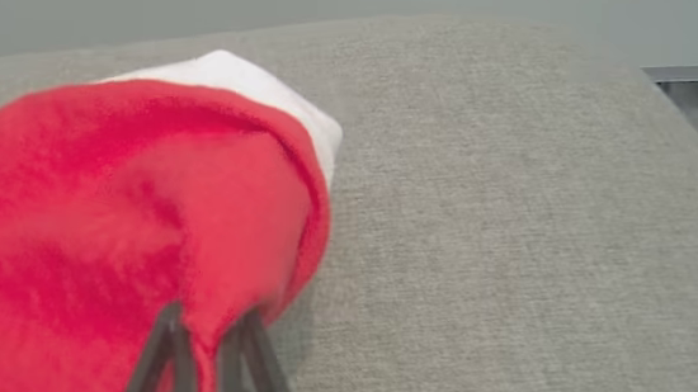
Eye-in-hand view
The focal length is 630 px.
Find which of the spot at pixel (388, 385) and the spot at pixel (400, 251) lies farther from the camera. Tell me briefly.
That's the spot at pixel (400, 251).

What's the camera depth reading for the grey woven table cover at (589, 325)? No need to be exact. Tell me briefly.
The camera is 8 in from the grey woven table cover at (589, 325).

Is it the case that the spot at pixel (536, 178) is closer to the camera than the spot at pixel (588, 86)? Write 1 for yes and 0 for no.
1

